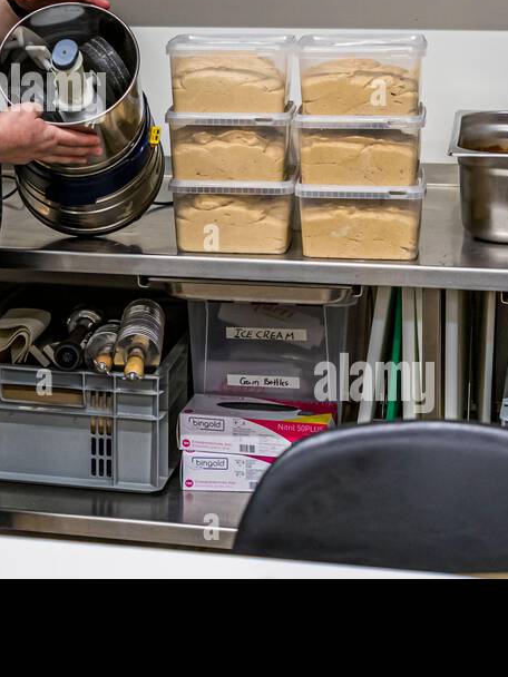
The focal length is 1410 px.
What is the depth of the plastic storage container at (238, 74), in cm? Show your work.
Edges: (169, 74), (290, 74)
True size ≈ 20.8 cm
Size in the image = 290 − 169 = 121 px
Depth = focal length × true size ÷ size in the image = 1410 × 20.8 ÷ 121 = 242.4 cm
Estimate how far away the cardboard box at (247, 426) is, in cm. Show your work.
Edges: (179, 416), (333, 426)
True size ≈ 28.5 cm
Size in the image = √((333 − 179)² + (426 − 416)²) = 154 px
Depth = focal length × true size ÷ size in the image = 1410 × 28.5 ÷ 154 = 260.9 cm
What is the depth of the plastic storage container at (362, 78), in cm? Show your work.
Edges: (298, 74), (421, 74)
True size ≈ 20.7 cm
Size in the image = 421 − 298 = 123 px
Depth = focal length × true size ÷ size in the image = 1410 × 20.7 ÷ 123 = 237.3 cm
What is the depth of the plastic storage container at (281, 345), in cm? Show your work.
Edges: (190, 352), (353, 351)
True size ≈ 31.4 cm
Size in the image = √((353 − 190)² + (352 − 351)²) = 163 px
Depth = focal length × true size ÷ size in the image = 1410 × 31.4 ÷ 163 = 271.6 cm
